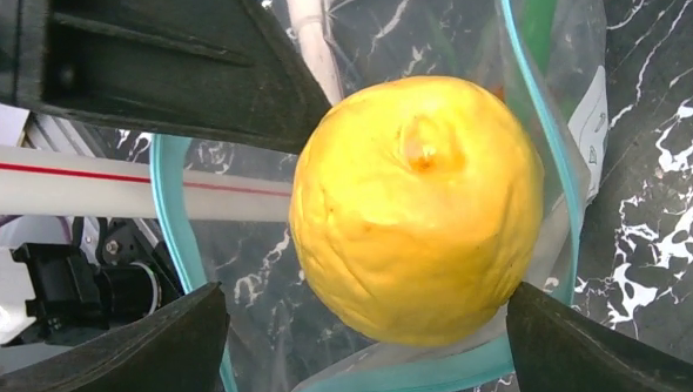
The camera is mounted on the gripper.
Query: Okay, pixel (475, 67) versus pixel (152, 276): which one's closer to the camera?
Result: pixel (475, 67)
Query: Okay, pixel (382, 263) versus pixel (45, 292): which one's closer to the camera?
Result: pixel (382, 263)
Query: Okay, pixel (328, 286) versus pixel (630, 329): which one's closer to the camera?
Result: pixel (328, 286)
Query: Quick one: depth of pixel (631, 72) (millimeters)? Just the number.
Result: 311
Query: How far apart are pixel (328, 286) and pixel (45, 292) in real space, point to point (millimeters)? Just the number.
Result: 377
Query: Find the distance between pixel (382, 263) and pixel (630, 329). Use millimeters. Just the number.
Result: 253
